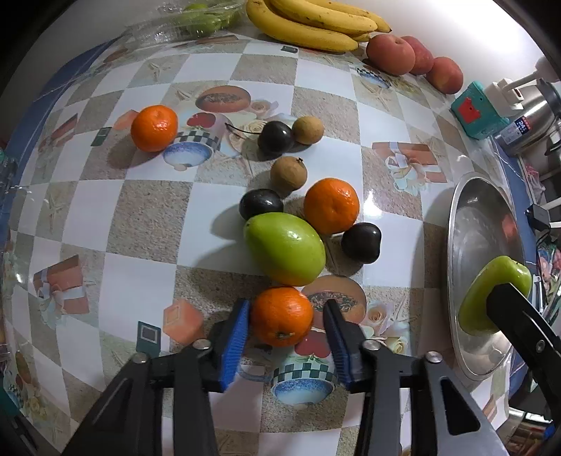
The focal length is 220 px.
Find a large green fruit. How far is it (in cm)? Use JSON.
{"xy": [285, 246], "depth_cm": 10.6}
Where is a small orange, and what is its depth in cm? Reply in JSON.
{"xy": [154, 125], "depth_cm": 11.9}
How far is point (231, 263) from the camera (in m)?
0.140
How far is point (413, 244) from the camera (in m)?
0.165
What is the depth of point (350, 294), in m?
0.149
